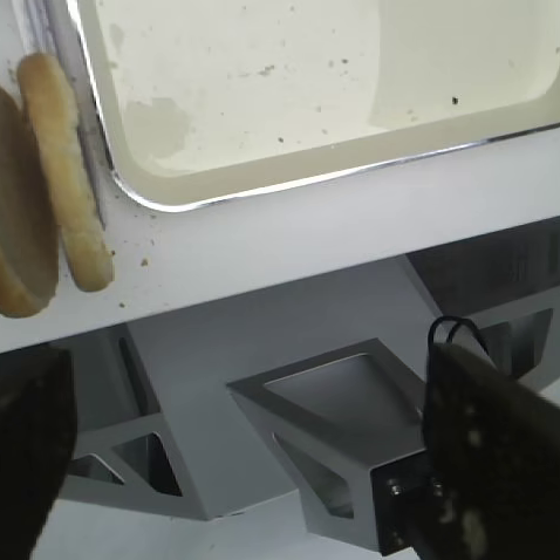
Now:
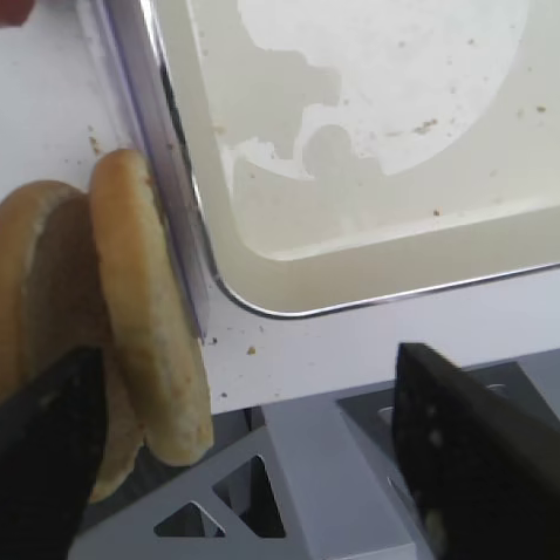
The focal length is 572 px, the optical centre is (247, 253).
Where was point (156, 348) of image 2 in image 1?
[72, 161]
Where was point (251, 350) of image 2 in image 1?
[144, 262]
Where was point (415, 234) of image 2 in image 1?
[266, 158]
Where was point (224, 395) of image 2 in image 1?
[122, 305]
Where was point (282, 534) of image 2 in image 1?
[180, 493]
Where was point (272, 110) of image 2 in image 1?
[152, 52]
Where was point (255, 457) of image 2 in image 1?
[153, 433]
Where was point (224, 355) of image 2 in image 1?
[121, 266]
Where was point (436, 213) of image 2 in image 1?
[280, 140]
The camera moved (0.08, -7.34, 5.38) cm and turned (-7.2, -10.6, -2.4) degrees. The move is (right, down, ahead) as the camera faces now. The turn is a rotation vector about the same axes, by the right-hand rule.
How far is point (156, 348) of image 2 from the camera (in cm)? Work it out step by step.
Same point in image 1: (72, 161)
Lens distortion: small
Corrected for the turn = (72, 161) rotated by (7.2, 10.6, 2.4) degrees = (185, 85)
Parallax in y = 85 - 348 = -263 px
Pixels from centre = 85 - 253 = -168 px
Depth = (focal length × move down - pixels from centre × move ahead) / parallax = (572 × (-7.34) - (-168) × 5.38) / (-263) = (-4198.48 - (-903.84)) / (-263) = -3294.64 / (-263) = 12.5 cm
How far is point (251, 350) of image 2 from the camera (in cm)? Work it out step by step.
Same point in image 1: (144, 262)
Lens distortion: small
Corrected for the turn = (144, 262) rotated by (7.2, 10.6, 2.4) degrees = (252, 188)
Parallax in y = 188 - 350 = -162 px
Pixels from centre = 188 - 253 = -65 px
Depth = (focal length × move down - pixels from centre × move ahead) / parallax = (572 × (-7.34) - (-65) × 5.38) / (-162) = (-4198.48 - (-349.7)) / (-162) = -3848.78 / (-162) = 23.8 cm
